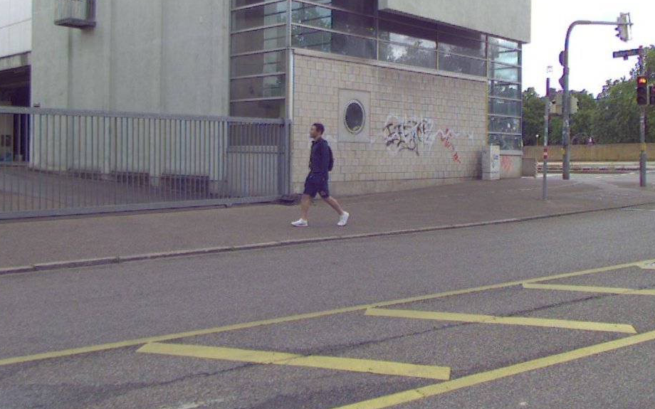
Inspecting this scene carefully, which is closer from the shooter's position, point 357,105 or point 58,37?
point 357,105

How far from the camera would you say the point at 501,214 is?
14352 millimetres

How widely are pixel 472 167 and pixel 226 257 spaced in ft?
53.3

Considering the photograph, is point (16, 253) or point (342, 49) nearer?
point (16, 253)

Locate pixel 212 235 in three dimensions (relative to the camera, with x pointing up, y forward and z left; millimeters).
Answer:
(-468, 10968, 1807)

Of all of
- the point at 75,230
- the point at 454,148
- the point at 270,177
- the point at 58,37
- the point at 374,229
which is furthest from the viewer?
the point at 58,37

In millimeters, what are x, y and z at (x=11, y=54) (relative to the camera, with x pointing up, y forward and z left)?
(6650, 31311, 14628)

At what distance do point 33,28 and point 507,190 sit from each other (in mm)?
18940

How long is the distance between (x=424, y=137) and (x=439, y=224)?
943cm

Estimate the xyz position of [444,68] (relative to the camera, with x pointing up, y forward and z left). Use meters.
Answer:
(4.20, 22.43, -3.74)

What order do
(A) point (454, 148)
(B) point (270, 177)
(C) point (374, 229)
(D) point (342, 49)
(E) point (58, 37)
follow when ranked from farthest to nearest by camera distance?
(E) point (58, 37)
(A) point (454, 148)
(D) point (342, 49)
(B) point (270, 177)
(C) point (374, 229)

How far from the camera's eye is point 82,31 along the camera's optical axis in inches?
941

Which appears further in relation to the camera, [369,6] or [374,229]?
[369,6]

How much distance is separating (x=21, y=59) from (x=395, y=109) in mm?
19172

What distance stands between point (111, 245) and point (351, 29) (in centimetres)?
1119

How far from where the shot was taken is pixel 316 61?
18.0 metres

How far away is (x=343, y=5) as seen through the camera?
736 inches

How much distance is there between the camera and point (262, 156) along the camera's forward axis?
17.9 m

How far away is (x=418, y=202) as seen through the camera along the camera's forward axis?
16.2 meters

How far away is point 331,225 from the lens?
12390mm

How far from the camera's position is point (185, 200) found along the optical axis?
15.1 meters

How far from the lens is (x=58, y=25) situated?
980 inches

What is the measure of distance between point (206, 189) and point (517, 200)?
7127 millimetres
